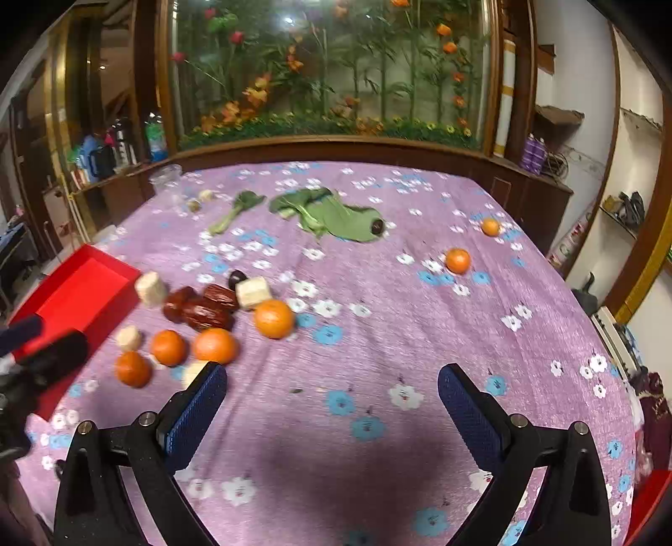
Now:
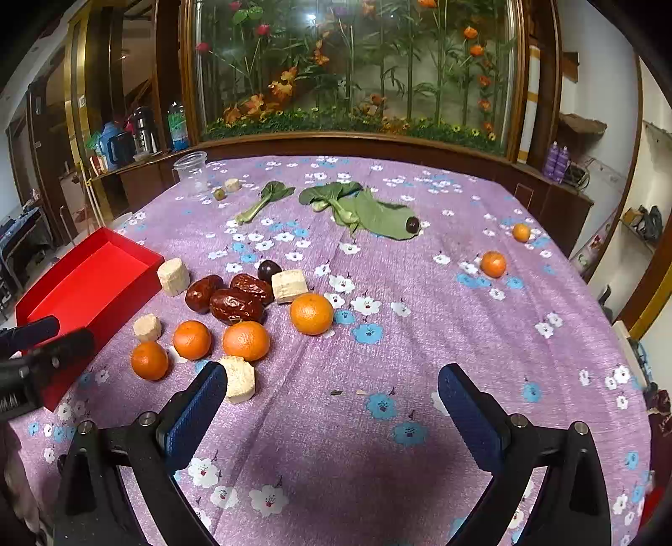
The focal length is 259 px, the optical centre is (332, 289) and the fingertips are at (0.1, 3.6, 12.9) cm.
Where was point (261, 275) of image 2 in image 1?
[230, 284]
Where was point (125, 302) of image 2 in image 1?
[108, 315]
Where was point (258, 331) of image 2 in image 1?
[224, 337]
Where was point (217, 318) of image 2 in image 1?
[190, 327]
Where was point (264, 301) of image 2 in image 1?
[232, 309]
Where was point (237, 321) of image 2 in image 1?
[206, 328]
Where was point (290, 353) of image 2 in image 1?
[255, 355]
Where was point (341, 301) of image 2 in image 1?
[303, 305]
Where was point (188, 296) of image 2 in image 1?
[164, 307]
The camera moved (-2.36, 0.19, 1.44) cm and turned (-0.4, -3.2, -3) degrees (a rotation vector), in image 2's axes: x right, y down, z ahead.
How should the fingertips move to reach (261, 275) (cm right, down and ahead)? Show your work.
Same point in image 1: (230, 284)
Lens distortion: too large to triangulate
Depth ~ 25.4 cm
Right of the camera ~ -7.1 cm
Down from the camera ~ -1.5 cm
Offset = (right, down, depth) - fingertips = (-7.1, -1.5, 25.4) - (0.1, 3.6, 12.9) = (-7.2, -5.1, 12.5) cm
Between the fingers? no
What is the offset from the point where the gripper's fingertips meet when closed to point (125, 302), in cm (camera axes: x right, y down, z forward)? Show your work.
Same point in image 1: (108, 315)
Lens distortion: too large to triangulate
Depth ~ 21.5 cm
Right of the camera ~ -22.5 cm
Down from the camera ~ 1.4 cm
Offset = (right, down, depth) - fingertips = (-22.5, 1.4, 21.5) - (0.1, 3.6, 12.9) = (-22.6, -2.2, 8.6) cm
Between the fingers? no
